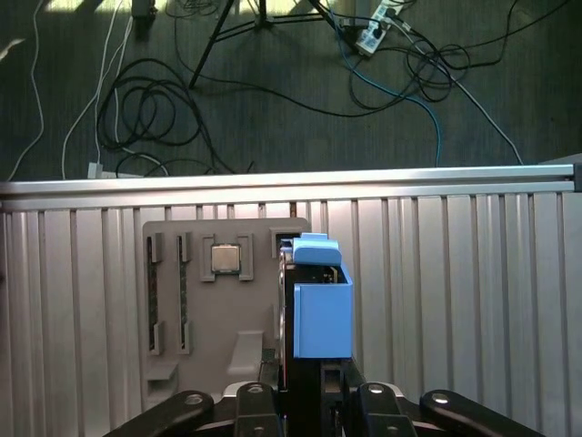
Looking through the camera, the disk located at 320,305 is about 121 millimeters away.
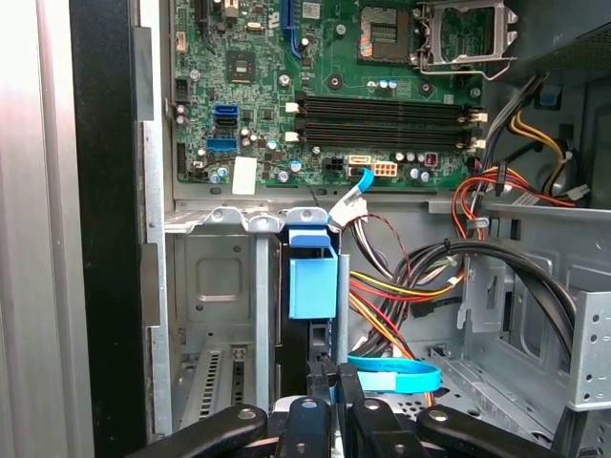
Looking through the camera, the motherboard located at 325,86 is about 290 millimeters away.
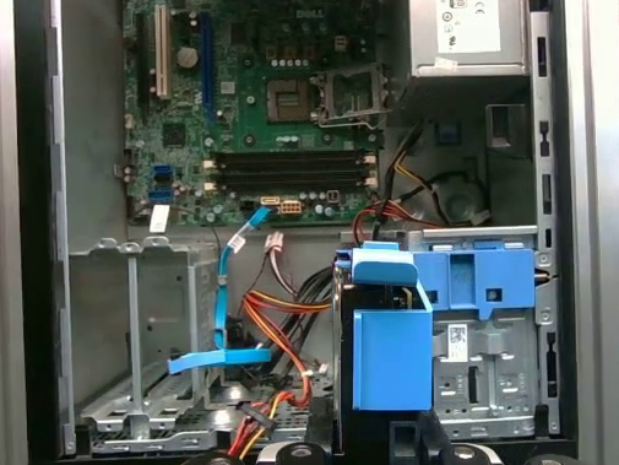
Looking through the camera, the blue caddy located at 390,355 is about 119 millimeters away.
